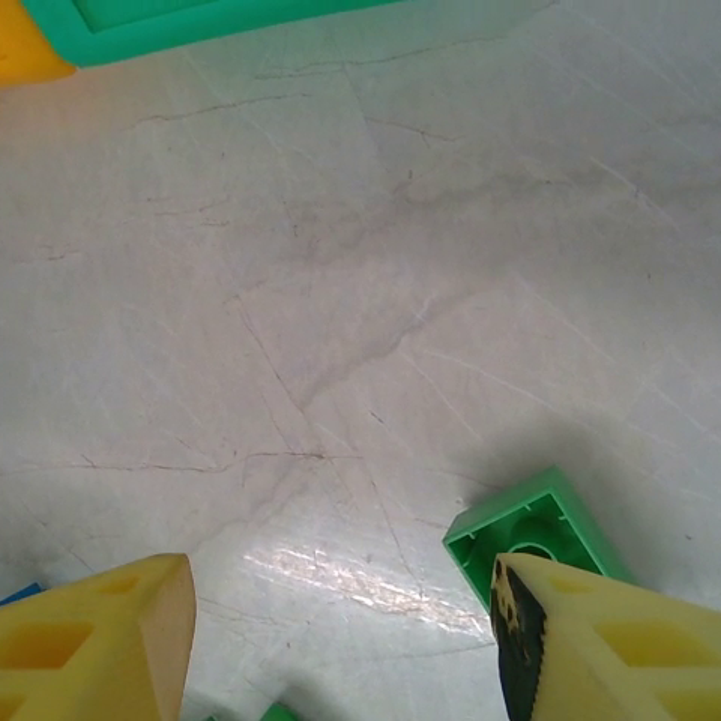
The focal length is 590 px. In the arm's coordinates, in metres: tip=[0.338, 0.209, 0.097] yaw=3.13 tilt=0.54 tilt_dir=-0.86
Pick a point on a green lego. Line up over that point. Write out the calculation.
Green lego: at (541, 518)
Spot straight below the gripper: (448, 463)
Offset right in the image ≈ 0.027 m
Offset up in the image ≈ -0.007 m
Image right, in the arm's axes = (cos(yaw), sin(yaw)) = (cos(3.13), sin(3.13)) = (-1.000, 0.012)
Image up, in the arm's axes = (-sin(yaw), cos(yaw)) = (-0.012, -1.000)
Move = offset right × image right + offset up × image up = 0.027 × (-1.000, 0.012) + (-0.007) × (-0.012, -1.000) = (-0.027, 0.007) m
New position = tip + move = (0.338, 0.209) + (-0.027, 0.007) = (0.311, 0.216) m
Length of the move = √((-0.027)² + 0.007²) = 0.028 m
Lined up already (within 0.02 m)? 0.028 ≥ 0.02, so no
